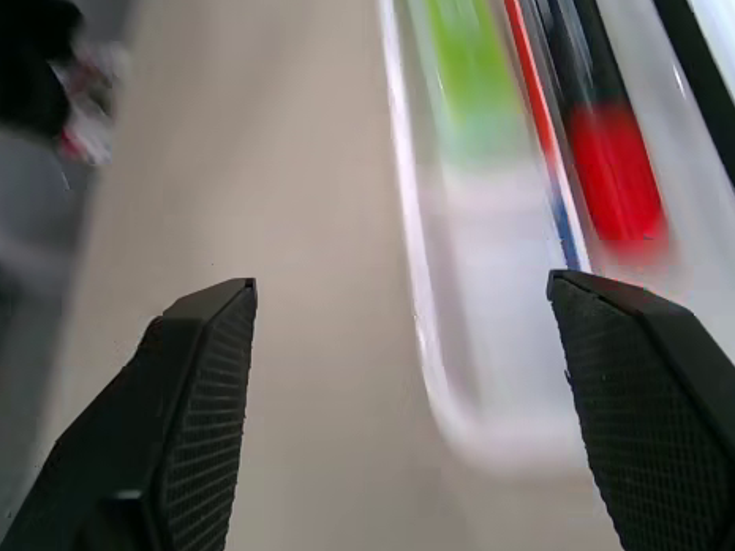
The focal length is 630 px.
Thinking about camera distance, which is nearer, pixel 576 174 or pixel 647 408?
pixel 647 408

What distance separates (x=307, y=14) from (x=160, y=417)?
177 millimetres

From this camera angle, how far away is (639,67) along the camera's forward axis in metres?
0.181

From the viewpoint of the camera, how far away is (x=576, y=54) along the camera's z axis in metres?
0.166

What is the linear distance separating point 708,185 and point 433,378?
0.090 metres

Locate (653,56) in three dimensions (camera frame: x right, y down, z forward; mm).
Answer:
(85, -65, 182)

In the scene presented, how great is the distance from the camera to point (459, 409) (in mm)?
142

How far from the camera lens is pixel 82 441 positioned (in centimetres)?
6.3

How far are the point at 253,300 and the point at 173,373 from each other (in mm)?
40

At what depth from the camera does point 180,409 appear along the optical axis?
65mm

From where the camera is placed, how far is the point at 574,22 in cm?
16.9

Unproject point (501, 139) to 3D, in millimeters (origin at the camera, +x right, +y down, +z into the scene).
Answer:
(37, -37, 170)

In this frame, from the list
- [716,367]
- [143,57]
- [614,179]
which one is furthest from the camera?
[143,57]

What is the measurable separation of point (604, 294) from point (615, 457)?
0.022m

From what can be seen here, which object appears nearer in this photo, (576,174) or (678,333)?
(678,333)

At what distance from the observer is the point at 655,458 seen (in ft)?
0.235

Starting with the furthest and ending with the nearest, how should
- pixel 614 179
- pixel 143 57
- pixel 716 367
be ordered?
pixel 143 57, pixel 614 179, pixel 716 367

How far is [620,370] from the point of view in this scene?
0.079 m

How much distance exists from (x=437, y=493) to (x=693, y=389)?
0.076 metres

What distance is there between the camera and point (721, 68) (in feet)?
0.538

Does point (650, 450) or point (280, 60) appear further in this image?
point (280, 60)

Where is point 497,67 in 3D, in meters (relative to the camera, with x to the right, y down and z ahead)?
(0.037, -0.060, 0.176)
